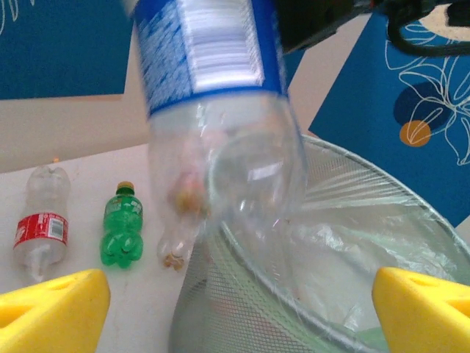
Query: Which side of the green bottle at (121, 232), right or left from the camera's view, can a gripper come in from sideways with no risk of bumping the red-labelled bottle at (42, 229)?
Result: right
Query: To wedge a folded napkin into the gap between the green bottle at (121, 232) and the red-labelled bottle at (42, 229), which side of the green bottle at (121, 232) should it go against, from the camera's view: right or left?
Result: left
